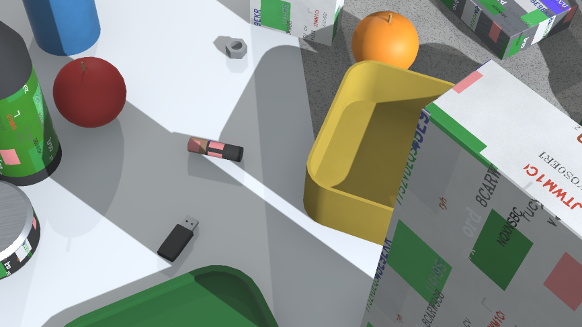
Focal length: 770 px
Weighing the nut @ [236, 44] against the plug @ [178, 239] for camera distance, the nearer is the plug.
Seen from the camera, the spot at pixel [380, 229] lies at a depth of 65.0 centimetres.
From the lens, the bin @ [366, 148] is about 72.5 centimetres away.
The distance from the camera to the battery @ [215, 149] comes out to 70.6 centimetres.
